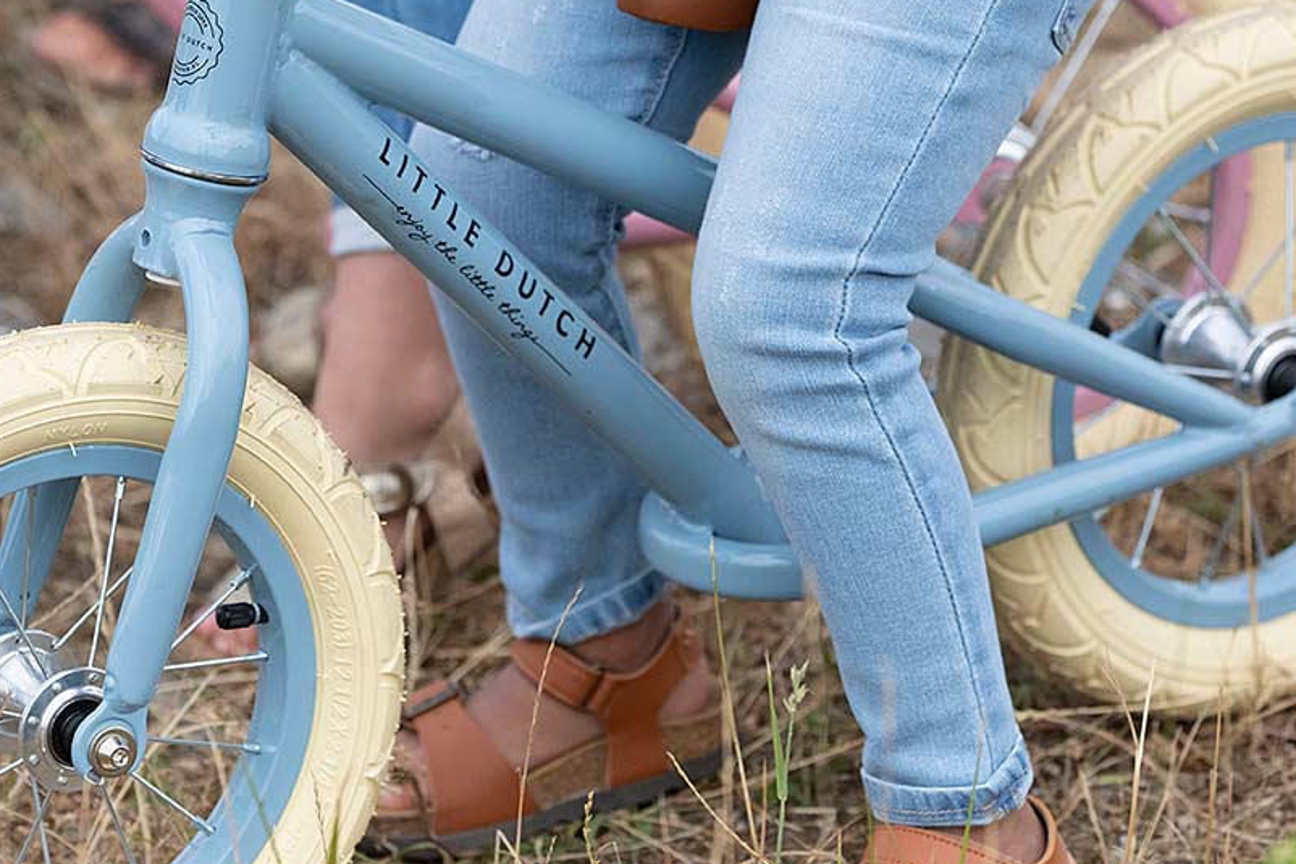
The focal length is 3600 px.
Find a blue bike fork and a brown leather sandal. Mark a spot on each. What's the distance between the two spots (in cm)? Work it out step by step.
Blue bike fork: at (210, 296), depth: about 135.6 cm
Brown leather sandal: at (563, 782), depth: about 161.1 cm
Difference in the image plane: about 27.4 cm
Depth difference = 161.1 - 135.6 = 25.5 cm
Total distance = sqrt(difference in the image plane^2 + depth difference^2) = sqrt(27.4^2 + 25.5^2) = 37.4 cm
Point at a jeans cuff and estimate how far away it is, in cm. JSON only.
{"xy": [954, 798], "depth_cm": 145.1}
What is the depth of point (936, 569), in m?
1.44
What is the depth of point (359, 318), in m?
1.75
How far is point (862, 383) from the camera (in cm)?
142.1
